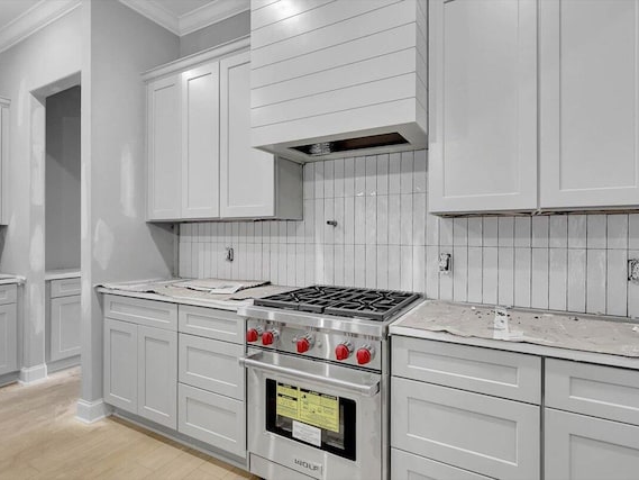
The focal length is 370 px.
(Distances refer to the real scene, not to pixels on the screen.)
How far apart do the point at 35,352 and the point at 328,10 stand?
3638mm

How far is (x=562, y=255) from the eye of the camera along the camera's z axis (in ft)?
5.64

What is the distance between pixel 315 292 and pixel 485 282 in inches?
36.5

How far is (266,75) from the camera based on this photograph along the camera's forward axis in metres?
2.02

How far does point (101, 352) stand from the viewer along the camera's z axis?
2671 mm

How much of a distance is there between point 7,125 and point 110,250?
186cm

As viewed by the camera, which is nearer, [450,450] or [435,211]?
[450,450]

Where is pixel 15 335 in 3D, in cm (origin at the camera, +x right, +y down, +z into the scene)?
(-261, 82, 331)

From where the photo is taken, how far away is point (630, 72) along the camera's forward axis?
1343 millimetres

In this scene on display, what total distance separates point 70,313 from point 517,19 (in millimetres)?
4113

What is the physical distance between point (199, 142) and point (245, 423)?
182 cm

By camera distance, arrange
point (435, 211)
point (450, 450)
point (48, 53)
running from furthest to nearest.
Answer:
point (48, 53) > point (435, 211) > point (450, 450)

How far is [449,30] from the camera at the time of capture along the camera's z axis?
66.7 inches

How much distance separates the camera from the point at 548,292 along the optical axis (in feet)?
5.74

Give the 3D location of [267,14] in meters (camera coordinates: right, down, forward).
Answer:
(-0.28, -1.22, 2.02)

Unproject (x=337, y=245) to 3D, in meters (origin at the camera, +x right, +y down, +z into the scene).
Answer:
(0.12, 0.04, 2.37)

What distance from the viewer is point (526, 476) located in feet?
4.24

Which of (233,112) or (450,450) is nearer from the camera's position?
(450,450)

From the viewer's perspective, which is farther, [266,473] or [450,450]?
[266,473]

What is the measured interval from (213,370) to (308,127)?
55.3 inches

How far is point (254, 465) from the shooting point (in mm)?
1928

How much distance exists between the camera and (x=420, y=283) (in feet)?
6.85

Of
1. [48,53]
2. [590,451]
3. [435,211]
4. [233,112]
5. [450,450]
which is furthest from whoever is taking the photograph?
[48,53]
